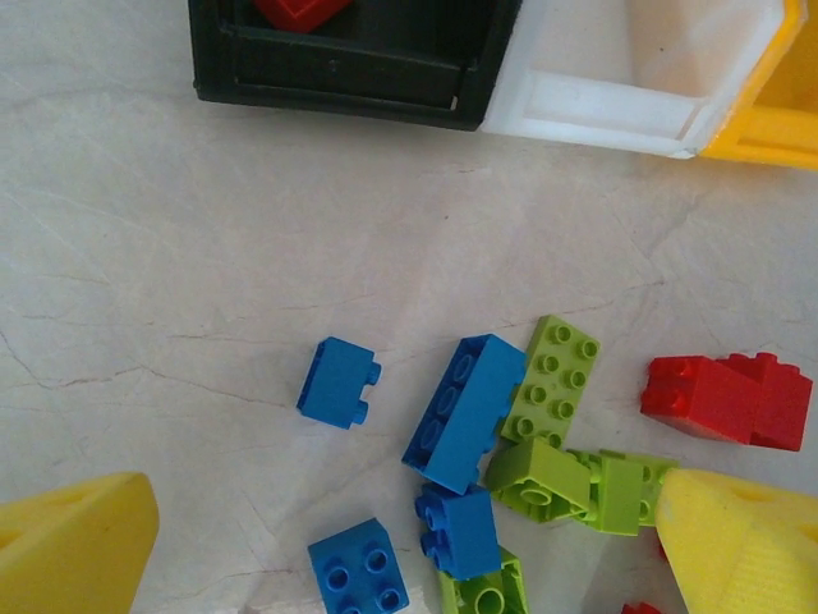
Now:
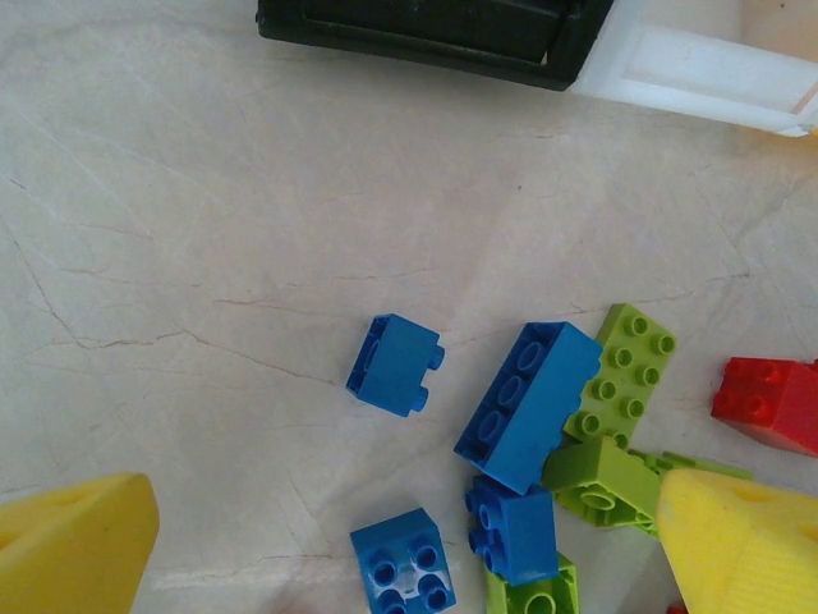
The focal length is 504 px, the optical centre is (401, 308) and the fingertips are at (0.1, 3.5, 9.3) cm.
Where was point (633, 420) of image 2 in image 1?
[565, 420]
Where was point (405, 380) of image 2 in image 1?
[346, 396]
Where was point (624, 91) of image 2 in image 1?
[528, 128]
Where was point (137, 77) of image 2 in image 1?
[90, 140]
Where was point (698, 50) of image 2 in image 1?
[586, 91]
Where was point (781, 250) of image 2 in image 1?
[689, 258]
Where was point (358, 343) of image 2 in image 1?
[305, 367]
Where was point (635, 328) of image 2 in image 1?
[560, 336]
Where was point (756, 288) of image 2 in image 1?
[670, 294]
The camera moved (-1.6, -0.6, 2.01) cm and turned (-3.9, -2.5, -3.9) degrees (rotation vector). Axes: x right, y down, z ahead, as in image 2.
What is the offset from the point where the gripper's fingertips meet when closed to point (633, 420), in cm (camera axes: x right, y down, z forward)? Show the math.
Same point in image 1: (565, 420)
Lens distortion: small
With the camera's turn undone = (565, 420) rotated by (3.9, 2.5, 3.9) degrees = (580, 397)
Parallax in x = 580 − 633 = -53 px
Pixels from centre = 580 − 401 = 179 px
Depth = (focal length × move right − pixels from centre × move ahead) ÷ parallax = (504 × (-1.6) − 179 × 2.01) ÷ (-53) = (-806.4 − 359.79) ÷ (-53) = -1166.19 ÷ (-53) = 22.0 cm
Right of the camera = (x − centre x) × depth ÷ focal length = (633 − 401) × 22.0 ÷ 504 = 10.1 cm
Down from the camera = (y − centre y) × depth ÷ focal length = (420 − 308) × 22.0 ÷ 504 = 4.9 cm
From the fingertips = (right, down, depth) − fingertips = (10.1, 4.9, 22.0) − (0.1, 3.5, 9.3) = (10.0, 1.4, 12.7) cm
If I closed now, would that point be between the fingertips? no
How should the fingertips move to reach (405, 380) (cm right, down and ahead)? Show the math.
Same point in image 1: (346, 396)
Lens distortion: small
With the camera's turn undone = (346, 396) rotated by (3.9, 2.5, 3.9) degrees = (364, 358)
Parallax in x = 364 − 405 = -41 px
Pixels from centre = 364 − 401 = -37 px
Depth = (focal length × move right − pixels from centre × move ahead) ÷ parallax = (504 × (-1.6) − (-37) × 2.01) ÷ (-41) = (-806.4 − (-74.37)) ÷ (-41) = -732.03 ÷ (-41) = 17.9 cm
Right of the camera = (x − centre x) × depth ÷ focal length = (405 − 401) × 17.9 ÷ 504 = 0.1 cm
Down from the camera = (y − centre y) × depth ÷ focal length = (380 − 308) × 17.9 ÷ 504 = 2.6 cm
From the fingertips = (right, down, depth) − fingertips = (0.1, 2.6, 17.9) − (0.1, 3.5, 9.3) = (0.0, -0.9, 8.6) cm
If I closed now, would that point be between the fingertips? no
